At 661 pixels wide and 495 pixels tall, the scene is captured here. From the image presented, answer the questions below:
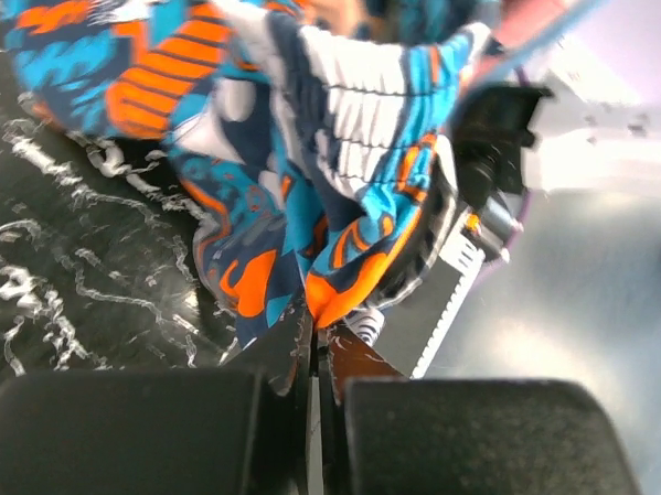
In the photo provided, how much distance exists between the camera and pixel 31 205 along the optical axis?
34.9cm

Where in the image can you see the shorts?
(343, 278)

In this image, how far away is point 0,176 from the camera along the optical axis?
346 mm

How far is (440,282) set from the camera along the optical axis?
0.453 metres

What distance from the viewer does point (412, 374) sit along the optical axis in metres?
0.081

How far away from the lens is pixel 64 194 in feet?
1.177

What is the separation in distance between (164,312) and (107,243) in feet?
0.252

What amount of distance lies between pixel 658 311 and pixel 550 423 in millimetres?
654

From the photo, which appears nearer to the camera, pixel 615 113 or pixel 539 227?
pixel 615 113

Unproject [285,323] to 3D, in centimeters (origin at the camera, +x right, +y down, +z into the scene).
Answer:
(-1.2, 2.0, 11.3)

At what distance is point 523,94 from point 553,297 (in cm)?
26.1

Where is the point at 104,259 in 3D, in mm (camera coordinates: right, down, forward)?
(-192, 10, 359)

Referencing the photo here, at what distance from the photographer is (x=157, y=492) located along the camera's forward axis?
1.25 inches

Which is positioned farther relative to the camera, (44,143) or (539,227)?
(539,227)

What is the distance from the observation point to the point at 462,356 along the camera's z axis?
44.6 centimetres

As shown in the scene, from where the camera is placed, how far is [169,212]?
0.384m

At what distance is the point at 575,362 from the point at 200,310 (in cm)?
41.7

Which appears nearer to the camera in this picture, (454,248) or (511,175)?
(511,175)
